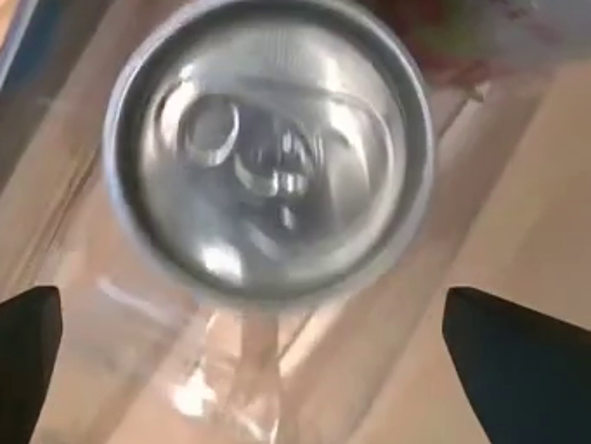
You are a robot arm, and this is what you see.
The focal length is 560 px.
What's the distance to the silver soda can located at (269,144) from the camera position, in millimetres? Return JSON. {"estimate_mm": 97}
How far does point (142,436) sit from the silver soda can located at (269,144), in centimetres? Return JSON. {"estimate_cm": 18.4}
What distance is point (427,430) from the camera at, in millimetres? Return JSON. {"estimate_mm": 241}
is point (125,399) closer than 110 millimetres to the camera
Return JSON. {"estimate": false}
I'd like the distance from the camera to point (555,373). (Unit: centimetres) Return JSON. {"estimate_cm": 8.4}
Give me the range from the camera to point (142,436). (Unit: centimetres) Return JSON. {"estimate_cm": 23.5}
